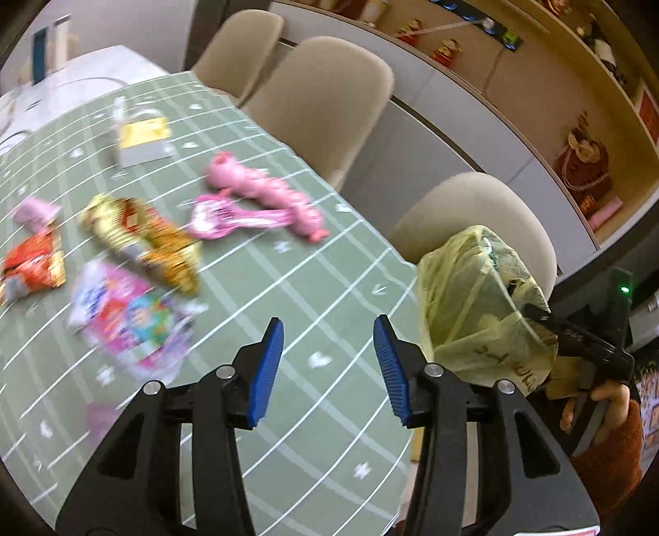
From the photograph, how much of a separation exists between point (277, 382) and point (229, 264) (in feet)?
0.347

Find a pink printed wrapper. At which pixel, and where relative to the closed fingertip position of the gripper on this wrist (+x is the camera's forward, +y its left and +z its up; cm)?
[127, 325], offset (0.5, 14.3, -1.0)

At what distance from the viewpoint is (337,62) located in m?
0.602

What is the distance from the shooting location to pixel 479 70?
0.643m

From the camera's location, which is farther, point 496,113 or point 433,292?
point 496,113

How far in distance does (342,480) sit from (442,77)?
940mm

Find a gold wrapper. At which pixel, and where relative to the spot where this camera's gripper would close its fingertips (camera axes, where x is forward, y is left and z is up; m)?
[144,243], offset (0.028, 0.141, 0.050)

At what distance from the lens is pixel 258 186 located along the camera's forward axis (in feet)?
0.775

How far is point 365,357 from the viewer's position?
211mm

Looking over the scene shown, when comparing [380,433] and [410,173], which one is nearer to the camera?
[380,433]

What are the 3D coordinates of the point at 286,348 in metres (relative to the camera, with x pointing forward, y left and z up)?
(0.190, 0.032, -0.067)

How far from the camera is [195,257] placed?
166 millimetres

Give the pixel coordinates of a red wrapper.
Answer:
(35, 263)

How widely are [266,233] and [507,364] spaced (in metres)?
0.301

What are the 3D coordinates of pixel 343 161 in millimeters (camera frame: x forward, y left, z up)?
(729, -50, 311)

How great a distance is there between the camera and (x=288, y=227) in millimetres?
251

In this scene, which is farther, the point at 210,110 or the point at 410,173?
the point at 410,173

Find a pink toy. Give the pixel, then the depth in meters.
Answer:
[263, 193], 0.238 meters

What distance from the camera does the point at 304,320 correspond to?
0.208 metres

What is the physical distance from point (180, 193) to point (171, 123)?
152mm

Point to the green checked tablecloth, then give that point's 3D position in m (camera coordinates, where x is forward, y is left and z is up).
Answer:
(321, 289), at (0.230, 0.005, -0.024)

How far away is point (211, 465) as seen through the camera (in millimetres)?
40

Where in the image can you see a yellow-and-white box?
(144, 142)
